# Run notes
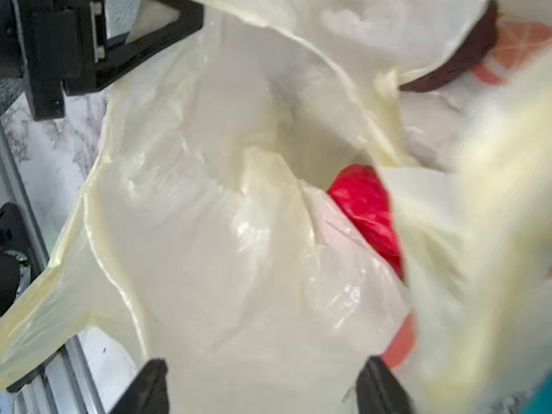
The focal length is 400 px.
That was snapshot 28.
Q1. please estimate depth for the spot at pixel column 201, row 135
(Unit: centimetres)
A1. 24.2cm

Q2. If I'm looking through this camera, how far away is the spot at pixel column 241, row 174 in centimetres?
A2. 25.1cm

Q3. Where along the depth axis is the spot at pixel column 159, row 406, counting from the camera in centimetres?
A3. 9.1cm

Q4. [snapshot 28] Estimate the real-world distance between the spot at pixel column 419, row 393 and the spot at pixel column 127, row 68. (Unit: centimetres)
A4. 19.0cm

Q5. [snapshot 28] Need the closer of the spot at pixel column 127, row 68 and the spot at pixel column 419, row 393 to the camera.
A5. The spot at pixel column 419, row 393

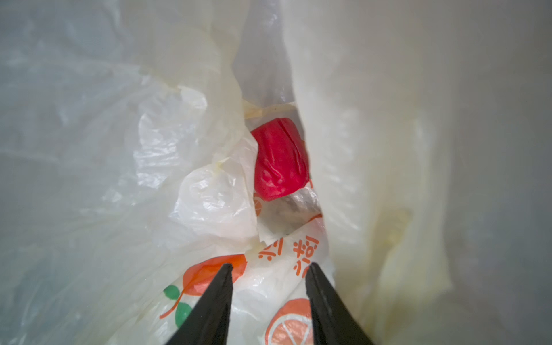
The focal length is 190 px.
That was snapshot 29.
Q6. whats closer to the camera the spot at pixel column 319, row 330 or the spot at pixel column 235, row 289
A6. The spot at pixel column 319, row 330

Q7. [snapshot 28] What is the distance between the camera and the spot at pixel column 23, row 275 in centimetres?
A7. 44.4cm

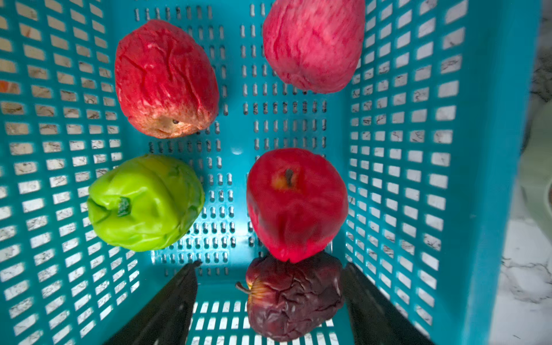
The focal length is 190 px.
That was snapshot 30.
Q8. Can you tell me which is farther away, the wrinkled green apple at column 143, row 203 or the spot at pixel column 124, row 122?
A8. The spot at pixel column 124, row 122

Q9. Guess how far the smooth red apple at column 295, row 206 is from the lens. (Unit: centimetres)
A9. 11.6cm

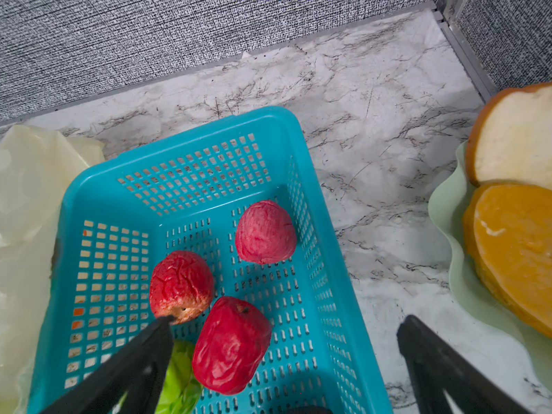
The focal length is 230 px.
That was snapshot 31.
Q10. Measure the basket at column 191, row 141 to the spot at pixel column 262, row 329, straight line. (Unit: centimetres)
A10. 19.4cm

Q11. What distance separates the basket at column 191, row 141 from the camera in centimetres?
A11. 25.3cm

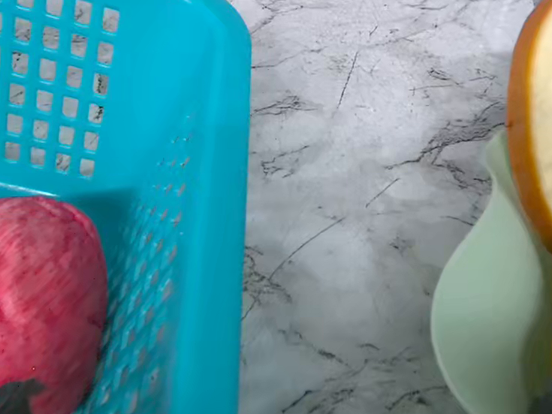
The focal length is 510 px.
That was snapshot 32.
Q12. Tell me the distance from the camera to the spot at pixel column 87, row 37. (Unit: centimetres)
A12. 18.2cm

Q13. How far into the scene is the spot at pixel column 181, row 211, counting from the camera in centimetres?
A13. 13.9cm

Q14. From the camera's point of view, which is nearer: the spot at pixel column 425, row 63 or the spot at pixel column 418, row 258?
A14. The spot at pixel column 418, row 258

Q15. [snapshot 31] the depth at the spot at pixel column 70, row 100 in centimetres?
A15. 48.9cm

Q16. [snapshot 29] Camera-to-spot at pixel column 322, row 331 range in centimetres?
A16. 7.9cm

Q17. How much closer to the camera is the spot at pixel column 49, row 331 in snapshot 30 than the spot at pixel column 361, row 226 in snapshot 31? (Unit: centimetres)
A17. 16.2cm

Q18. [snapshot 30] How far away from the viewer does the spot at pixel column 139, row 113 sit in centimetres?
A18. 12.5cm

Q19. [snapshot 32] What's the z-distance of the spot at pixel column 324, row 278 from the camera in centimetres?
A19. 21.5cm

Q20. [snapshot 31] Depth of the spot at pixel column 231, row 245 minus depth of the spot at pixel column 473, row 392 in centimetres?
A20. 25.6cm

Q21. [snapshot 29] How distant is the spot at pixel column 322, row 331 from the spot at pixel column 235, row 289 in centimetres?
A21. 10.5cm

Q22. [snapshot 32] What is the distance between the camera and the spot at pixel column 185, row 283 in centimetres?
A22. 11.6cm

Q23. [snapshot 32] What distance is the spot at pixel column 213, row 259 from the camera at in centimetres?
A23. 11.8cm

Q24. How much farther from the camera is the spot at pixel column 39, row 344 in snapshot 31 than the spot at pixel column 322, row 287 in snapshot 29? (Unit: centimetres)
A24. 13.1cm

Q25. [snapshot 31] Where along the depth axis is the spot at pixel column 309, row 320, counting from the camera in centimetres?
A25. 26.2cm

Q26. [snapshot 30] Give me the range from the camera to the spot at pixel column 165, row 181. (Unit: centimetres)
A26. 13.9cm

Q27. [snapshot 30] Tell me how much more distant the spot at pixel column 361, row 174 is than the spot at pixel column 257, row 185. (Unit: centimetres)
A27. 3.6cm

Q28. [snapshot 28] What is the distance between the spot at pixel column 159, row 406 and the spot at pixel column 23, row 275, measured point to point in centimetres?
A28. 43.9cm

